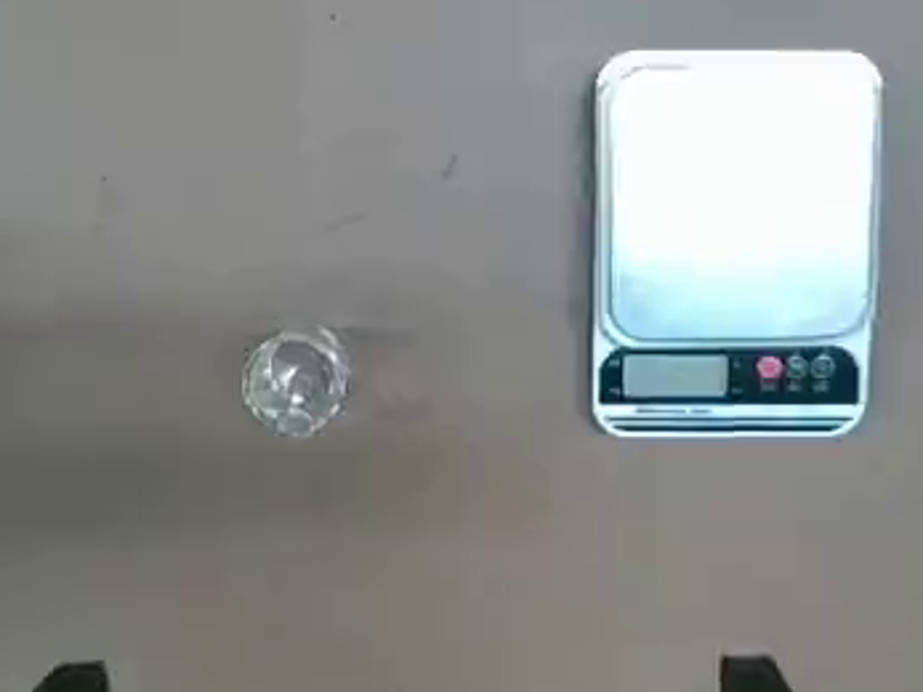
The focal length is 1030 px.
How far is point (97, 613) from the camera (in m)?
0.587
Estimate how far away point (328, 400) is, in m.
0.569
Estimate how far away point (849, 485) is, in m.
0.574
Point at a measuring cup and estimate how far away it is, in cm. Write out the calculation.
Location: (293, 381)
Opposite edges: (296, 331), (296, 437)
Apparent size = 437 − 331 = 106 px
Real size ≈ 6.0 cm
Distance from the camera = focal length × real size ÷ apparent size = 1030 × 6.0 ÷ 106 = 58.3 cm
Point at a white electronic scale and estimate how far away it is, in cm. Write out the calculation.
Location: (740, 208)
Opposite edges: (731, 437), (739, 51)
Apparent size = √((739 − 731)² + (437 − 51)²) = 386 px
Real size ≈ 20.3 cm
Distance from the camera = focal length × real size ÷ apparent size = 1030 × 20.3 ÷ 386 = 54.2 cm
